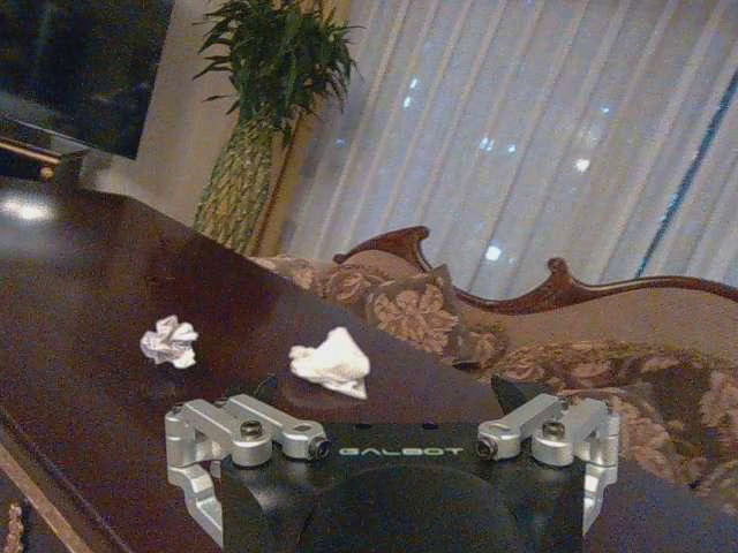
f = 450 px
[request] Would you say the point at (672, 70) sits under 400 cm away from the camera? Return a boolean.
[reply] True
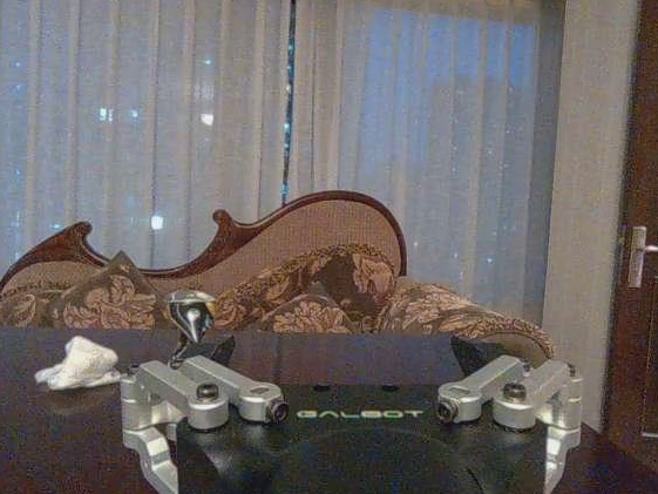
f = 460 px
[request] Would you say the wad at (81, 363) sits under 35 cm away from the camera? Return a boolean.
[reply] False
